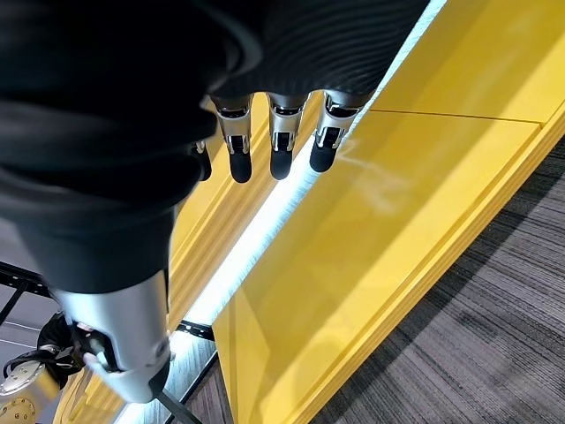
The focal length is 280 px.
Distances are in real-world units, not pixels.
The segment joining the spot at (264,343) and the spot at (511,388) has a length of 47.2 centimetres.
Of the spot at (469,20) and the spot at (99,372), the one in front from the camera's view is the spot at (99,372).
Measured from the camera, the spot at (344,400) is 67.7 centimetres away.
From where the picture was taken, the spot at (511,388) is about 38.6 centimetres away.
